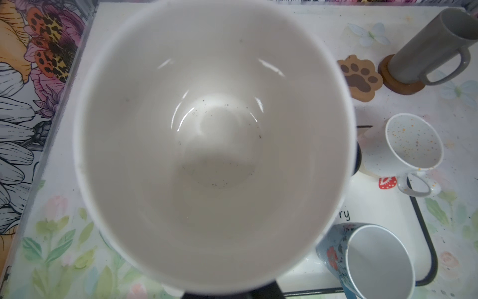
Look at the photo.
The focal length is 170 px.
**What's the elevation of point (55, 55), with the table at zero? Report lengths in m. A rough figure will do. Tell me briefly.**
Relative to the table, the height of point (55, 55) is 0.00 m.

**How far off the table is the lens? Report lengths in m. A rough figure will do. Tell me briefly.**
The lens's height over the table is 0.34 m.

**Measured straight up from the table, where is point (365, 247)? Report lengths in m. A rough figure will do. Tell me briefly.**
Point (365, 247) is 0.06 m above the table.

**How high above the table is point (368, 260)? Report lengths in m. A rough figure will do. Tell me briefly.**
Point (368, 260) is 0.06 m above the table.

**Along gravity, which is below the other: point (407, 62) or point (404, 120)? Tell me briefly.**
The one that's lower is point (407, 62).

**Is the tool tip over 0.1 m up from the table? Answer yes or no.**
Yes

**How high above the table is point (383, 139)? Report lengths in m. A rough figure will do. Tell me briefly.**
Measured up from the table, point (383, 139) is at 0.10 m.

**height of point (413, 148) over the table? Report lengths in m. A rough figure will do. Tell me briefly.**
Relative to the table, the height of point (413, 148) is 0.07 m.

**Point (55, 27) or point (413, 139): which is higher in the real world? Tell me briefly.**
The one that's higher is point (413, 139).

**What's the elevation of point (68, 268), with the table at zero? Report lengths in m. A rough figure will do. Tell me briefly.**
Measured up from the table, point (68, 268) is at 0.00 m.

